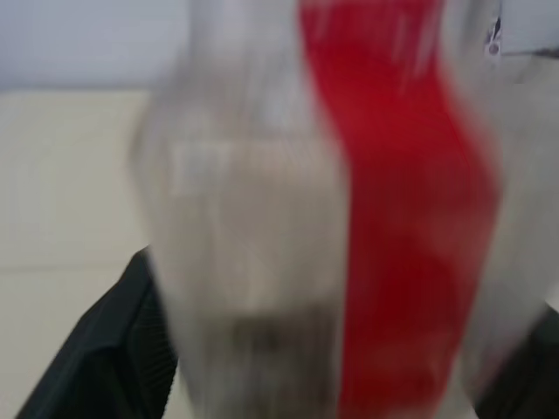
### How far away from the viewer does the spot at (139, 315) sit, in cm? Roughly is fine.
6 cm

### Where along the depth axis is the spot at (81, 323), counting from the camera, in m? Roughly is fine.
0.06 m

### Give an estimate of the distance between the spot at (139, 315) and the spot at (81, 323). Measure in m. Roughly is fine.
0.01 m

